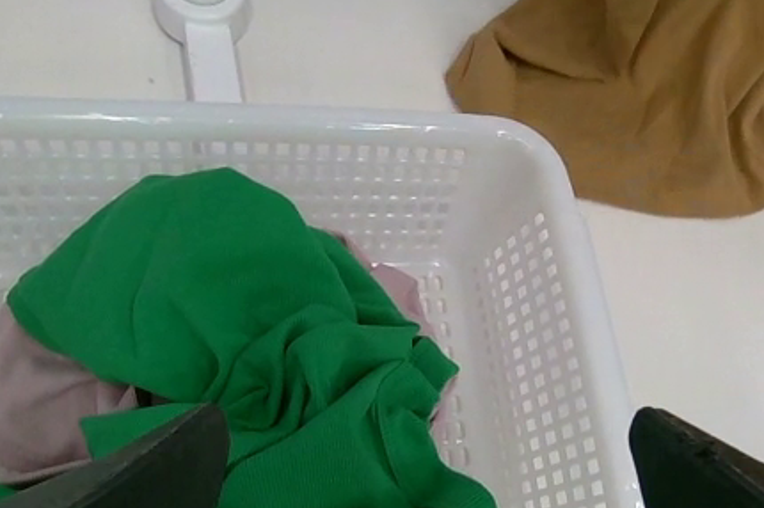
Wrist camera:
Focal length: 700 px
1. Compared with the pale pink cloth at column 22, row 404, is the crumpled green garment at column 263, row 359 on the right or the left in the picture?
right
2. If the robot picked up the white perforated plastic basket at column 549, row 290, which horizontal direction would it need to carry it to reach the crumpled green garment at column 263, row 359?
left
3. To place the pale pink cloth at column 22, row 404 at the white perforated plastic basket at column 549, row 290, would a person move it down or up in the picture?
up
4. Is a 200 millimetres forward movement of the gripper going to undershoot the crumpled green garment at column 263, row 359 with the fingertips? Reply YES or NO.
NO
5. Is a 420 millimetres forward movement of the gripper going to overshoot the white perforated plastic basket at column 549, row 290 with the fingertips? Reply YES or NO.
YES
